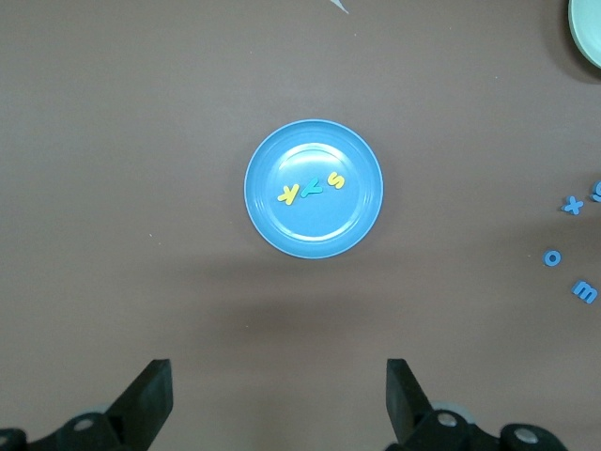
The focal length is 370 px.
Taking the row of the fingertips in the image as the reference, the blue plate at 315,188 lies above it.
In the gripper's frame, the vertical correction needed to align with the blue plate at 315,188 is 0.09 m up.
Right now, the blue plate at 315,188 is 0.39 m from the gripper tips.
